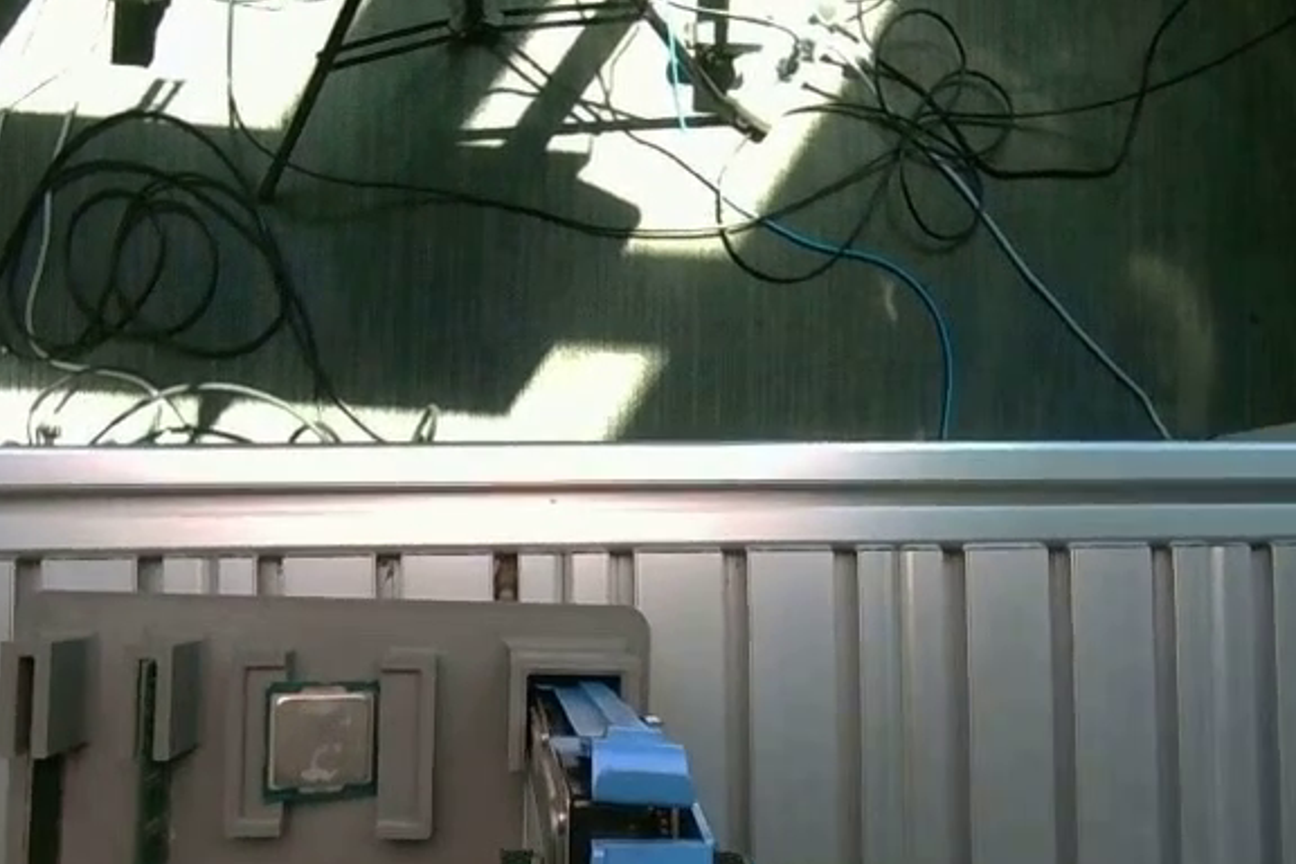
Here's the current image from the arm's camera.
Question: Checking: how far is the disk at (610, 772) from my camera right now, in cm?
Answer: Maybe 16 centimeters.

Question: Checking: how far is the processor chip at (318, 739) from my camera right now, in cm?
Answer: Maybe 28 centimeters.

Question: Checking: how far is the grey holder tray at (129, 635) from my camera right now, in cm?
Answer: Maybe 29 centimeters.

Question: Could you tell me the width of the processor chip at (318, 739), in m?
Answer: 0.03 meters, roughly.

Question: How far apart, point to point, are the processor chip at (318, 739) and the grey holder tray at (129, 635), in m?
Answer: Looks like 0.07 meters.

